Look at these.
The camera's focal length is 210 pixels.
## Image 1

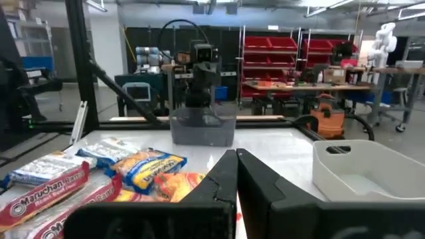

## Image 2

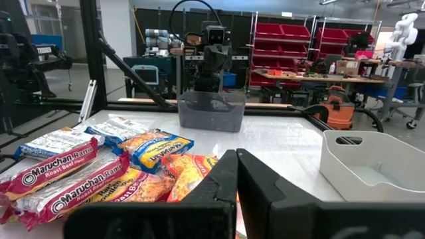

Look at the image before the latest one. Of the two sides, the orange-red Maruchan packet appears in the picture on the left.
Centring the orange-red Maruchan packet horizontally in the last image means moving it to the right.
